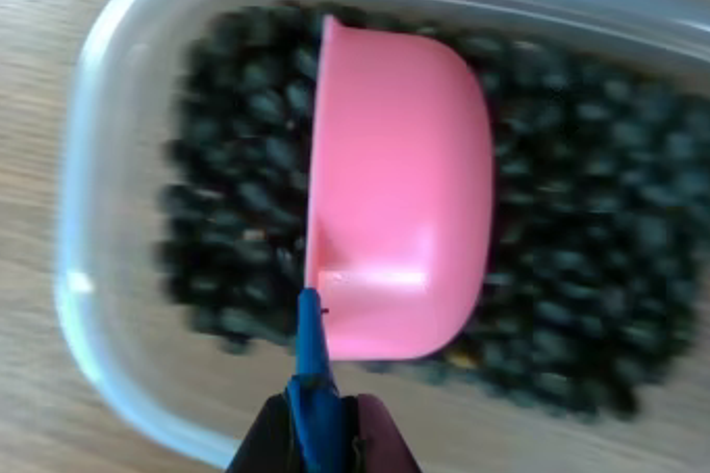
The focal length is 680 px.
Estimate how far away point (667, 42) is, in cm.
12.7
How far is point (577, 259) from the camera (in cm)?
16.8
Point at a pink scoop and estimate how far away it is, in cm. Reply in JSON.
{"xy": [400, 157], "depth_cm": 12.8}
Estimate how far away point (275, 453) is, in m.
0.073
